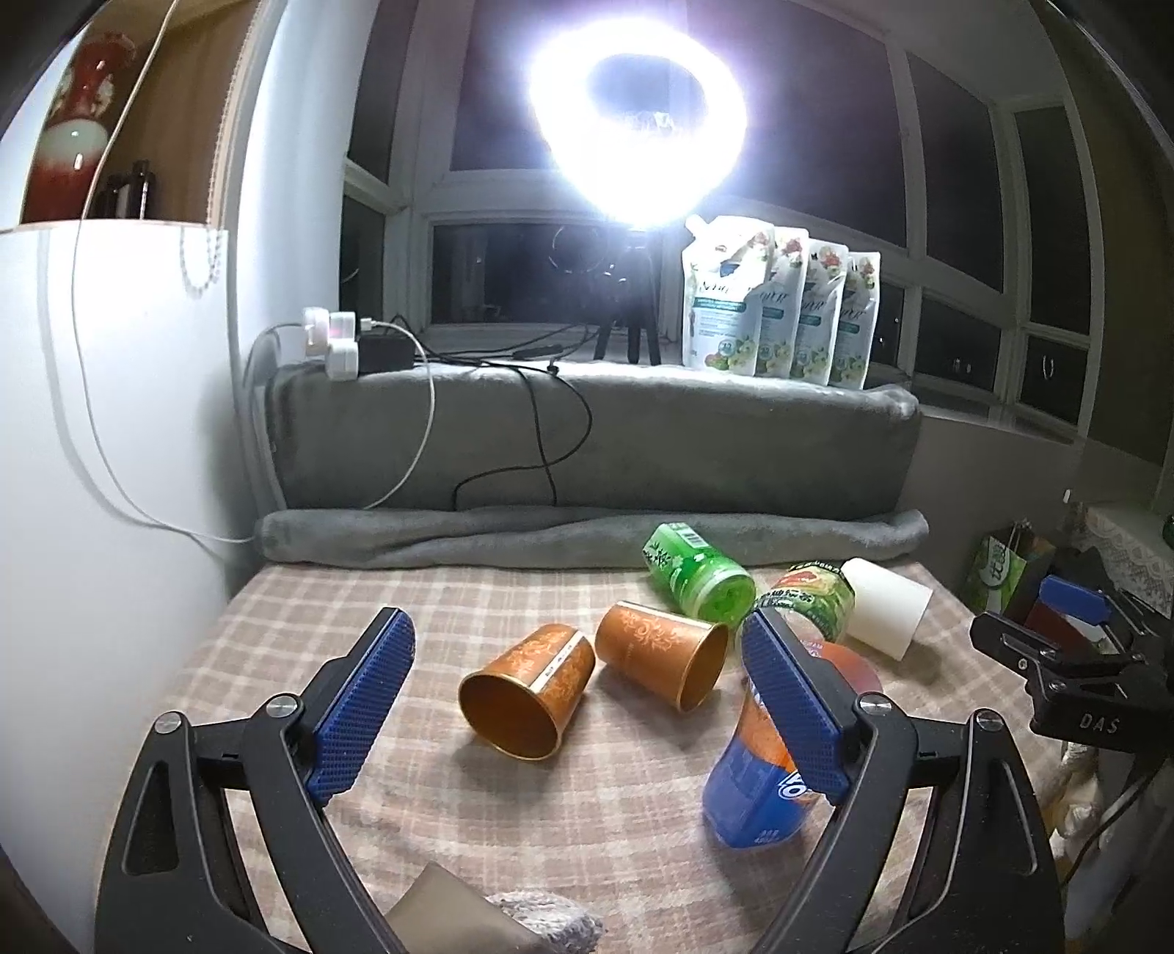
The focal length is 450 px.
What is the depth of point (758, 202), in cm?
103.3
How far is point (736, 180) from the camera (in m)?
1.017
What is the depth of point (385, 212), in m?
0.915
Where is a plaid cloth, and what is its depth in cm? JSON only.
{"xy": [601, 823], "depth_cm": 21.4}
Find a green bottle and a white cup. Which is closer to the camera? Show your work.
Green bottle: at (706, 584), depth ≈ 36.2 cm
White cup: at (890, 604), depth ≈ 32.0 cm
Depths: 32.0 < 36.2
Answer: white cup
